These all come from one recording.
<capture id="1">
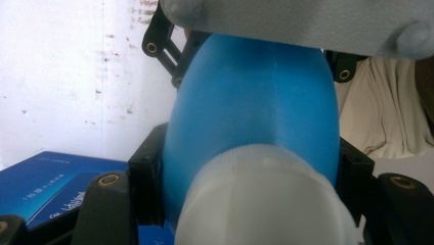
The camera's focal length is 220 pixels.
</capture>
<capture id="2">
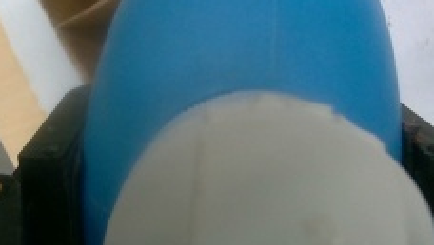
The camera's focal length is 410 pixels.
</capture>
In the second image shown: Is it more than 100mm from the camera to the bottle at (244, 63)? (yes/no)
no
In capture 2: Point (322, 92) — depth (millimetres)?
72
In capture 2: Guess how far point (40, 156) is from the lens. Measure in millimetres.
73
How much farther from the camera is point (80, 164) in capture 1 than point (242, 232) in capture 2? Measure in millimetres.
263
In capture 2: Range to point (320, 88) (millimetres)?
71
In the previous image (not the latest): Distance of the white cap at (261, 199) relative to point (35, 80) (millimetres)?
370
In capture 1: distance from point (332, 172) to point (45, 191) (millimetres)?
314
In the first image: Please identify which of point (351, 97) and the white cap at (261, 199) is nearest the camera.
white cap at (261, 199)
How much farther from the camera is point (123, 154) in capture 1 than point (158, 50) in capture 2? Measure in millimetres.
259
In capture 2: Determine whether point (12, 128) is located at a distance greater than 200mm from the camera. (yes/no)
yes
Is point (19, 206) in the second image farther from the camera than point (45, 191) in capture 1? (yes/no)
no
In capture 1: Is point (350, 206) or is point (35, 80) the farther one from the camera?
point (35, 80)
